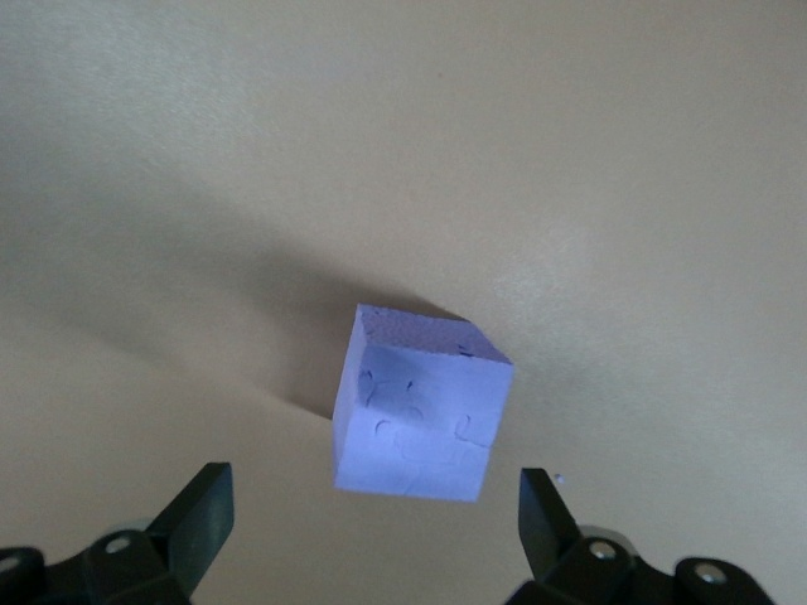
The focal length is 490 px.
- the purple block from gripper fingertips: 4.1 cm
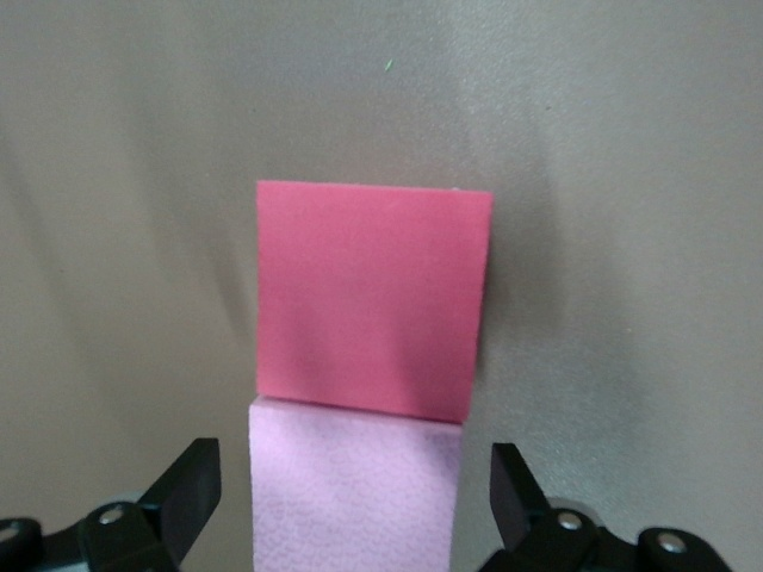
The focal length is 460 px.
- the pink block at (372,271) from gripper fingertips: 8.3 cm
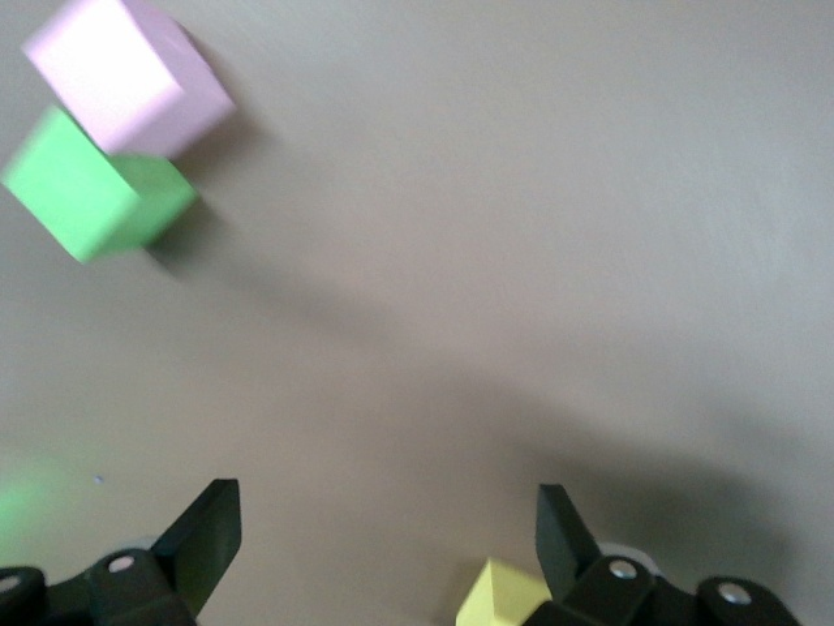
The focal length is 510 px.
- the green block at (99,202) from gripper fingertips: 24.5 cm
